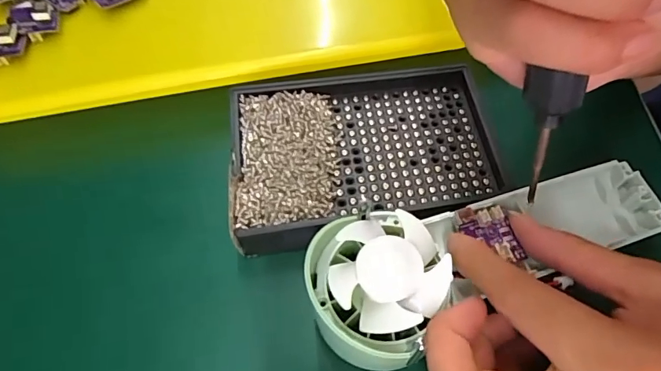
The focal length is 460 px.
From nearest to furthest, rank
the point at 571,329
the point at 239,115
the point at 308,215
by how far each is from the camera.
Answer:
the point at 571,329 < the point at 308,215 < the point at 239,115

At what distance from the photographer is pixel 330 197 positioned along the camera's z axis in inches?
9.11

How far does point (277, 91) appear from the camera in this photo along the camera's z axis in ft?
0.843

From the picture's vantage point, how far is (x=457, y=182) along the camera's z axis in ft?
0.763

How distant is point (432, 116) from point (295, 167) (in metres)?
0.084

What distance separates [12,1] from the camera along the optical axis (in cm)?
31.2

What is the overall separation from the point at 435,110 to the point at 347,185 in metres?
0.071

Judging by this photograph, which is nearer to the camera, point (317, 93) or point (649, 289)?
point (649, 289)

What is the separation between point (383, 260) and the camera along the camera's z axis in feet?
0.588

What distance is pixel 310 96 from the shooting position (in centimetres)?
25.9

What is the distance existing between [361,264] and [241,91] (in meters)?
0.127

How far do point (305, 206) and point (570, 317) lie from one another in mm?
128

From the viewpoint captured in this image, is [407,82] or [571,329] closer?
[571,329]

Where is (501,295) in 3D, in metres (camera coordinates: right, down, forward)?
(0.062, 0.040, 0.159)

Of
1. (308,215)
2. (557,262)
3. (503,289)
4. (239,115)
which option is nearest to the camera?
(503,289)

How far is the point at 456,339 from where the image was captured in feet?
0.529

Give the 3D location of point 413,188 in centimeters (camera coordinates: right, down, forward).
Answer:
(4.3, 0.2, 23.3)

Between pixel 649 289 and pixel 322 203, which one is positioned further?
pixel 322 203

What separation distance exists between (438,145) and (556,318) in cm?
12.2

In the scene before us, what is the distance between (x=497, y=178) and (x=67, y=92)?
0.750 ft

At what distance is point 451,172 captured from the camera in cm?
23.6

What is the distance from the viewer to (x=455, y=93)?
0.860ft

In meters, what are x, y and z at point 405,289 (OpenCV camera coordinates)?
(0.029, 0.040, 0.173)
